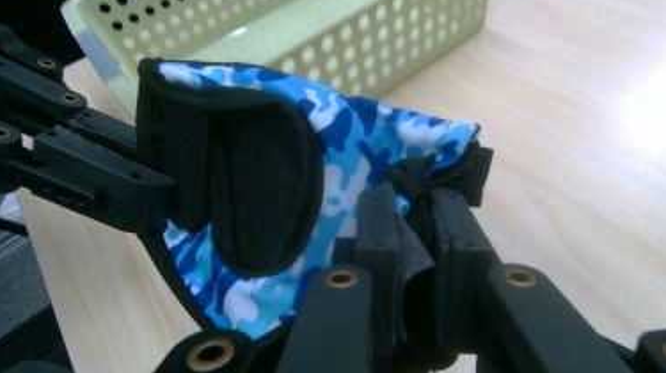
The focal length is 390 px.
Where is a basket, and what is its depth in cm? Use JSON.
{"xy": [348, 32], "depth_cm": 24.7}
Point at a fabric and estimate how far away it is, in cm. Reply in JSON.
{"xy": [372, 134], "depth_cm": 9.4}
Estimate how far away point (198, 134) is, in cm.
9.9
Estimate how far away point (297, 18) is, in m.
0.397
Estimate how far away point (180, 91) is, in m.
0.099
